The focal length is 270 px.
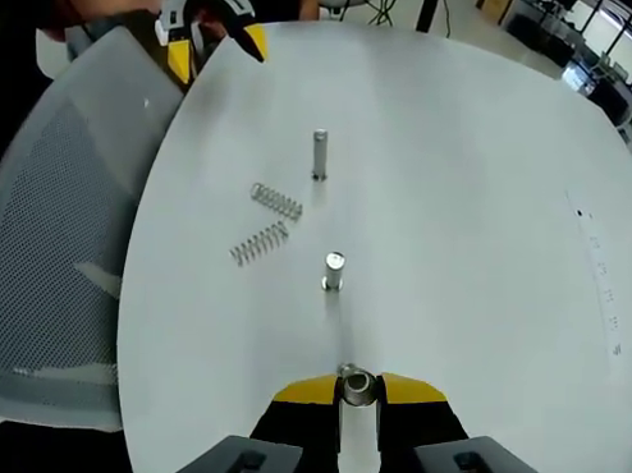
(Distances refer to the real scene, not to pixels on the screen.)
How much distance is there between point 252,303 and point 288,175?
12.9 centimetres

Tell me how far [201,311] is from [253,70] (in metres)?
0.35

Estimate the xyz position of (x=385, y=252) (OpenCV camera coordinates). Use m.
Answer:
(0.061, 0.014, 0.231)

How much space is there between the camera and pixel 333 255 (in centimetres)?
16.9

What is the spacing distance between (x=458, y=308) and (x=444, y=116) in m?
0.26

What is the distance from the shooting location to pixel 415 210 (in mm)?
250

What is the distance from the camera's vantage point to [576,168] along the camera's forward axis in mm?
300

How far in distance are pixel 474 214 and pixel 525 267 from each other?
0.272 feet

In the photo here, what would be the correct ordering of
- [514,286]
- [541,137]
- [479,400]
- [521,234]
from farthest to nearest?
[541,137]
[521,234]
[514,286]
[479,400]

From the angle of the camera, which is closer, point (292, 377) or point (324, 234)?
point (292, 377)

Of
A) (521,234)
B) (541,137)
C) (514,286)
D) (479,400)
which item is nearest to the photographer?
(479,400)

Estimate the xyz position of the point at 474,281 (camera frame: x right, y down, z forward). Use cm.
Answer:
(14.5, 4.1, 21.8)

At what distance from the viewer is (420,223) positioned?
24.4 centimetres

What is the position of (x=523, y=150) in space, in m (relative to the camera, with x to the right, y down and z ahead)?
(0.302, -0.138, 0.302)

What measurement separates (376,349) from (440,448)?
15.5 centimetres

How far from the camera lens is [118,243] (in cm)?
24.9

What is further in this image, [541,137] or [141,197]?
[541,137]

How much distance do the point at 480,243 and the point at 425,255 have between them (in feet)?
0.22

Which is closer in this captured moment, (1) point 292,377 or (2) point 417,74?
(1) point 292,377

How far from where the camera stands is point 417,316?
20.6 cm

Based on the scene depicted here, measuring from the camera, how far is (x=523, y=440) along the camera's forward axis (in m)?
0.14

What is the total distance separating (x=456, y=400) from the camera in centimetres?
17.2

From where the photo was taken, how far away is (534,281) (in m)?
0.21
